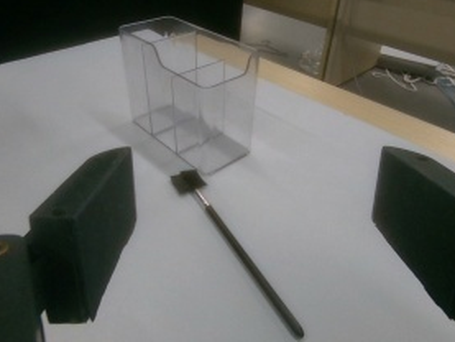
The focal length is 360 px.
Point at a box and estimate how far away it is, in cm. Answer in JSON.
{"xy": [193, 96], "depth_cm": 27.2}
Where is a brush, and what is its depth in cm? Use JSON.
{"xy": [237, 250], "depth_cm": 24.6}
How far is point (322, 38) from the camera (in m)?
2.117
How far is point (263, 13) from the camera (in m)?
2.343
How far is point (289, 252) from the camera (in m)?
0.249
